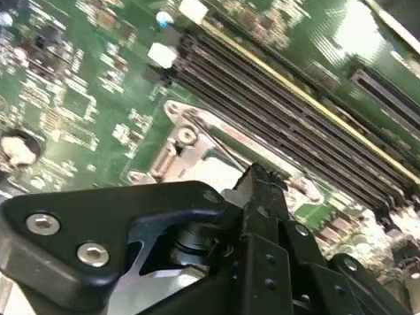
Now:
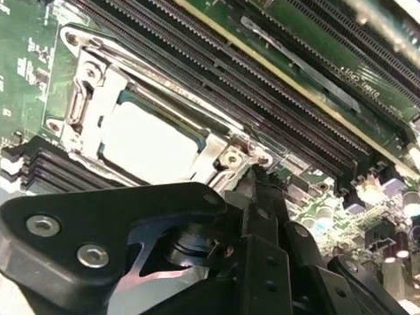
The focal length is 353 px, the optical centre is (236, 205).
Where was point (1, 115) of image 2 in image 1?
[84, 170]
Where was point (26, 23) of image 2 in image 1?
[134, 98]
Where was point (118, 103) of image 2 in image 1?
[202, 158]
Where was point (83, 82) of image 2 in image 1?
[175, 142]
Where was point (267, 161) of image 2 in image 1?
[318, 200]
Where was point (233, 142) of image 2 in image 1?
[293, 185]
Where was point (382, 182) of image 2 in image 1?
[416, 211]
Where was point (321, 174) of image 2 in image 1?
[361, 208]
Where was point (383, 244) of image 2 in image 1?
[410, 262]
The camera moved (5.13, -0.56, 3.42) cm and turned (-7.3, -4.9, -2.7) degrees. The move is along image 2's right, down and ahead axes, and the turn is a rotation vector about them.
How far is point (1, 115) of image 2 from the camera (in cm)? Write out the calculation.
Match in image 1: (84, 170)
Lens distortion: small
Without the rotation = (84, 170) rotated by (7.3, 4.9, 2.7) degrees = (119, 119)
Disparity in x = 119 - 1 = 118 px
Pixels from centre = 119 - 236 = -117 px
Depth = (focal length · move right - pixels from centre · move ahead) / disparity = (353 · 5.13 - (-117) · 3.42) / 118 = (1810.89 - (-400.14)) / 118 = 2211.03 / 118 = 18.7 cm
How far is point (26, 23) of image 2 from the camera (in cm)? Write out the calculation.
Match in image 1: (134, 98)
Lens distortion: small
Without the rotation = (134, 98) rotated by (7.3, 4.9, 2.7) degrees = (168, 45)
Disparity in x = 168 - 26 = 142 px
Pixels from centre = 168 - 236 = -68 px
Depth = (focal length · move right - pixels from centre · move ahead) / disparity = (353 · 5.13 - (-68) · 3.42) / 142 = (1810.89 - (-232.56)) / 142 = 2043.45 / 142 = 14.4 cm
